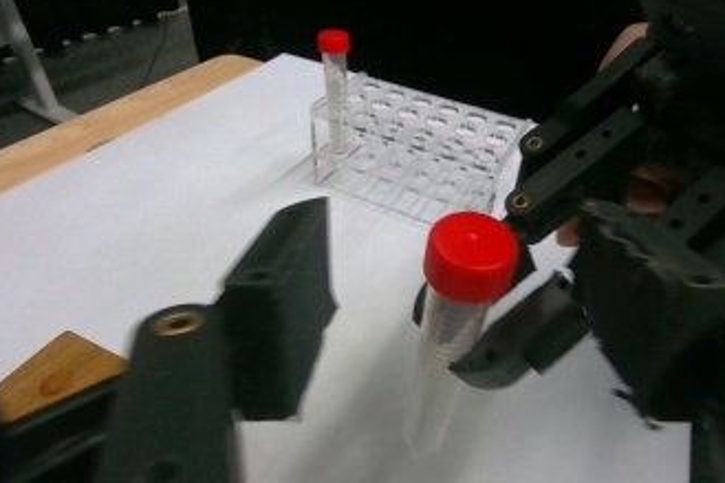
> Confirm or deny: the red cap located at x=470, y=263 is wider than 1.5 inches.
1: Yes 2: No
2
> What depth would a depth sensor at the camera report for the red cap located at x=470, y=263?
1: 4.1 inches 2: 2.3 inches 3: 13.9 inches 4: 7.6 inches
1
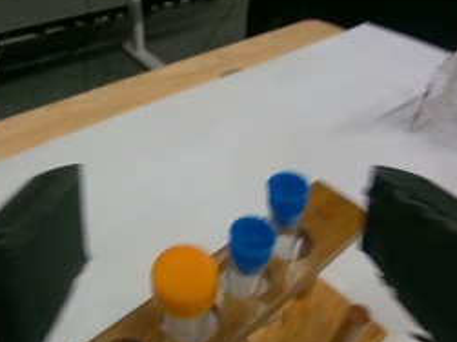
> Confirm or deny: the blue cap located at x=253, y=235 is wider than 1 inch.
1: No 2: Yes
1
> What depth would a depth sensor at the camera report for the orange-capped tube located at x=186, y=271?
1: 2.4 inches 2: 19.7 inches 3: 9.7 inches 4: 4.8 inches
4
